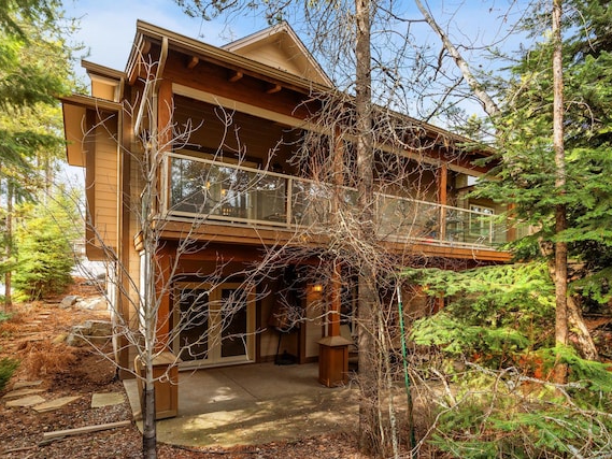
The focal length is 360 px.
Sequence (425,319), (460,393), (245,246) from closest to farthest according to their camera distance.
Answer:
(460,393) < (425,319) < (245,246)

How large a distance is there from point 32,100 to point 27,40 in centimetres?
113

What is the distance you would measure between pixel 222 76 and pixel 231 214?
96.5 inches

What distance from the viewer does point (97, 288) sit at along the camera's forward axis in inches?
149

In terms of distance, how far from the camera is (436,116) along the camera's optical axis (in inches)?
228

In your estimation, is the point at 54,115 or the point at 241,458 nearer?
the point at 241,458

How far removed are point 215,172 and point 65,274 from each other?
42.4 feet

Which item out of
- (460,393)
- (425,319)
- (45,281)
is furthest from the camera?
(45,281)

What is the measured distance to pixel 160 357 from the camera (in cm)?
573

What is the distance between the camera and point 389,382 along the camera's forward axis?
172 inches

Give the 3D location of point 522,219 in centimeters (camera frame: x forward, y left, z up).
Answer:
(498, -299, 13)

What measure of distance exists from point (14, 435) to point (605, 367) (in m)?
7.65

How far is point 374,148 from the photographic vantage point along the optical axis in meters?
5.44

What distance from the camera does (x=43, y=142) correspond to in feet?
23.7

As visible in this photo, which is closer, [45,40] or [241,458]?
[241,458]

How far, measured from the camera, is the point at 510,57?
5.76 metres

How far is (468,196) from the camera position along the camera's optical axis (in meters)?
5.08

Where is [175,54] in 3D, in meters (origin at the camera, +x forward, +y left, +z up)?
(5.91, 2.09, 2.83)

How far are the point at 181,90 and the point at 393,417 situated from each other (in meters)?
5.82

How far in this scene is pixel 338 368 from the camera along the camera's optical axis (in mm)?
7741

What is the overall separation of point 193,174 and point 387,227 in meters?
3.19

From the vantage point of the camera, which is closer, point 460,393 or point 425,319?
point 460,393

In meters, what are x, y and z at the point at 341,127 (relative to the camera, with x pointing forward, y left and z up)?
(5.66, -0.56, 1.59)
